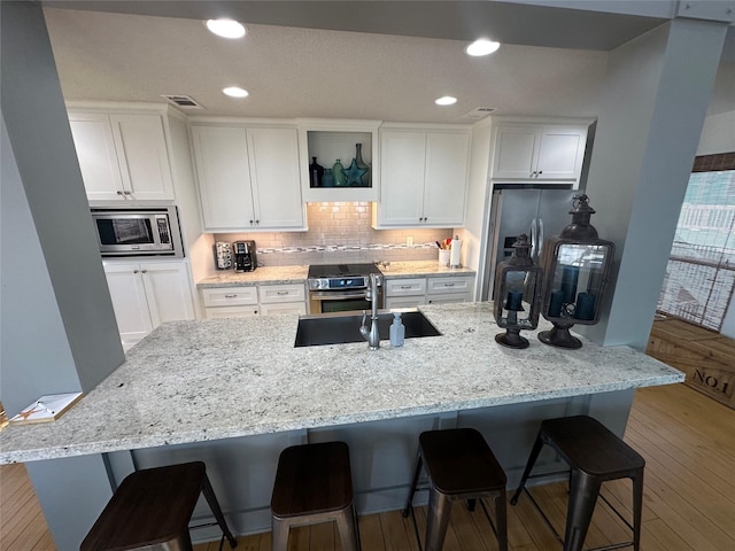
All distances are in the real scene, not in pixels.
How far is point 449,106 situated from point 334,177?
4.24 ft

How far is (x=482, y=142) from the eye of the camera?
2967 mm

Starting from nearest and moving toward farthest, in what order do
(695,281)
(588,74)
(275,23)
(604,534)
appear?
(275,23)
(604,534)
(588,74)
(695,281)

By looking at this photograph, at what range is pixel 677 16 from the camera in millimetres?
1106

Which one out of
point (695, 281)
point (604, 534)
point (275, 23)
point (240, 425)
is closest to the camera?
point (240, 425)

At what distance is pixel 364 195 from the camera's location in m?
3.12

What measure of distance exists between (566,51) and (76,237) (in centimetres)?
241

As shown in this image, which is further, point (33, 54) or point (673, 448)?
point (673, 448)

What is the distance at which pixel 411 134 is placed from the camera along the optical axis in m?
3.06

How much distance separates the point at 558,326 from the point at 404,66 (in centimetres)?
166

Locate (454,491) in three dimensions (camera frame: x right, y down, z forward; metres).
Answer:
(0.31, 0.78, 1.05)

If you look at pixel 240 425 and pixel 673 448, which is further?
pixel 673 448

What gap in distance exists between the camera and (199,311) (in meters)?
2.88

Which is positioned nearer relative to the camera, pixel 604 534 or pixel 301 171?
pixel 604 534

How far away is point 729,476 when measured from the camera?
1.79 m

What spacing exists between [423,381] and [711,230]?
3478mm

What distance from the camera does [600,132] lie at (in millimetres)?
1433

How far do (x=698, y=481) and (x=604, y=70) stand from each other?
8.42 feet

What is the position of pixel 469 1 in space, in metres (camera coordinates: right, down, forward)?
(0.35, -0.95, 1.00)

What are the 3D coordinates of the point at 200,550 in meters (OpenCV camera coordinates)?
(-0.81, 1.34, 1.41)

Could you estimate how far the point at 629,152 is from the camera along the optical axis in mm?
1277

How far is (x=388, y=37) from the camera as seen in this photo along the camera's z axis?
1.40 meters

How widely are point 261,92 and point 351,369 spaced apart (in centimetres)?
207
